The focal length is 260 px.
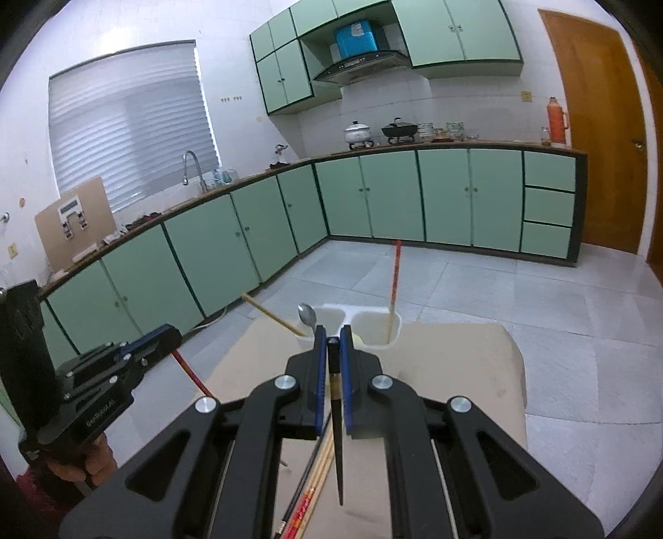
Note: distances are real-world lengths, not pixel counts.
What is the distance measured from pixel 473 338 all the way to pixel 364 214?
174.4cm

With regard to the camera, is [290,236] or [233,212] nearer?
[233,212]

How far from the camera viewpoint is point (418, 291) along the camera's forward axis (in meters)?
1.42

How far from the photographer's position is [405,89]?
5.662 ft

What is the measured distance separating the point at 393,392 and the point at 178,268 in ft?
5.14

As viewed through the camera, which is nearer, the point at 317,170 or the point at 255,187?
the point at 255,187

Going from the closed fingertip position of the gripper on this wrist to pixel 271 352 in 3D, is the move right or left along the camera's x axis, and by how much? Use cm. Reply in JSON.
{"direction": "left", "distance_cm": 13.0}

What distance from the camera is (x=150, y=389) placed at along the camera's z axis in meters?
1.06

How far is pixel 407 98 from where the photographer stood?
176.3cm

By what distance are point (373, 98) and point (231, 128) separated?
4.381 ft

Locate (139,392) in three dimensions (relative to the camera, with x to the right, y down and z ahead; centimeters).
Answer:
(-113.4, 71.0, 104.0)

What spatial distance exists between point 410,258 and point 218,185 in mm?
1669

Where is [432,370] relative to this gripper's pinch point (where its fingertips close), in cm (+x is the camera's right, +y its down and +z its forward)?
(16.5, 12.9, 25.1)

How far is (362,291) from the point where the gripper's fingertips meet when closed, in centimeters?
143.2

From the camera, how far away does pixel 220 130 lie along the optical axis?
184.9 cm

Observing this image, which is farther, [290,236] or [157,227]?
[290,236]

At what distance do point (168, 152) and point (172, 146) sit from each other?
0.203 ft

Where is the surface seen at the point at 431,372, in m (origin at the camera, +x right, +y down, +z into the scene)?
(0.163, 0.167, 0.378)

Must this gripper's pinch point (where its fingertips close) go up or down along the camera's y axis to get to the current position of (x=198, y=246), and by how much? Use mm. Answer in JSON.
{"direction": "up", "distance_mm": 193}

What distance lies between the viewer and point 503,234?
1.42 metres

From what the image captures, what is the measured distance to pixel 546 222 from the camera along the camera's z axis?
1.17 meters

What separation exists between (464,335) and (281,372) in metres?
0.35

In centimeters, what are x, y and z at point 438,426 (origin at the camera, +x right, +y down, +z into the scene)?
(3.2, 4.7, 6.3)

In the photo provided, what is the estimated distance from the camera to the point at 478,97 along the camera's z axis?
4.614ft

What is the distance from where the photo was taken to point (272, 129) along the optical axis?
2281mm
